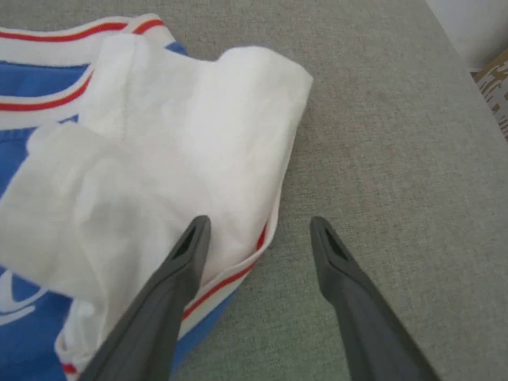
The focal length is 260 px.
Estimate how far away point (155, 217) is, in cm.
9.8
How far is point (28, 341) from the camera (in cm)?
8.9
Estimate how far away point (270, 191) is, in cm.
11.5
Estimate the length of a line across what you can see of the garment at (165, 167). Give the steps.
Real size ≈ 12.4 cm
Opposite edges: (72, 295), (254, 47)
Apparent size = √((254 - 72)² + (295 - 47)²) = 308 px
